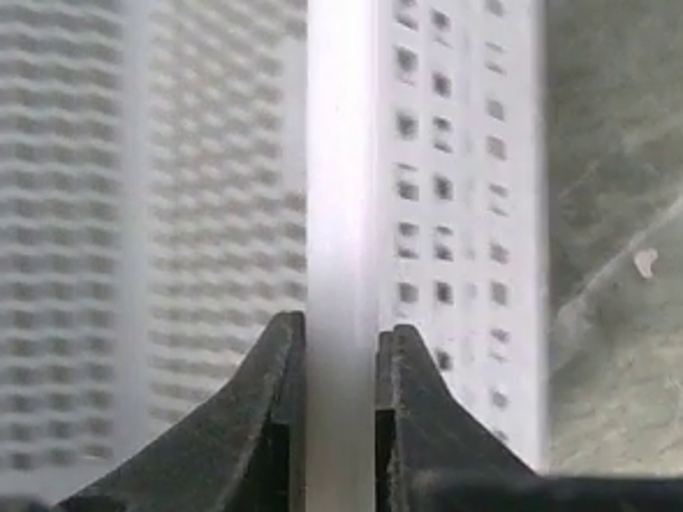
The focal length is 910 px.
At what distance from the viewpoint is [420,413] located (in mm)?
102

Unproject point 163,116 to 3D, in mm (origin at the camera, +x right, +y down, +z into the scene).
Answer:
(-69, -54, 357)

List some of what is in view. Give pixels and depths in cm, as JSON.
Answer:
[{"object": "grey perforated basket", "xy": [3, 144], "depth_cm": 32.2}]

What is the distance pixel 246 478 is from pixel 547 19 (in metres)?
0.272

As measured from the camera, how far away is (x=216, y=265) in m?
0.348

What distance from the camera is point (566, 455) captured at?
32.1 cm

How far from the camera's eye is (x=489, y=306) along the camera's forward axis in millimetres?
202

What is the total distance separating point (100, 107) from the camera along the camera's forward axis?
350 millimetres

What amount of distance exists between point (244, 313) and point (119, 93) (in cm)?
9.8

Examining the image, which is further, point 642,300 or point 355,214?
point 642,300

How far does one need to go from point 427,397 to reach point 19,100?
10.33 inches

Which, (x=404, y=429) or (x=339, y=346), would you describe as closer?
(x=404, y=429)

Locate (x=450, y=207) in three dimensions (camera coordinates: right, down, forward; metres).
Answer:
(0.023, -0.010, 0.189)

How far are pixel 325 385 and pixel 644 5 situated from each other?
0.812 ft

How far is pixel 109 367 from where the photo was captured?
0.346m

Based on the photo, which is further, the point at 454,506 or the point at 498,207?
the point at 498,207

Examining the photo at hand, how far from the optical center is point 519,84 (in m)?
0.218

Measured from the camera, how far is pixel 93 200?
34.6 cm
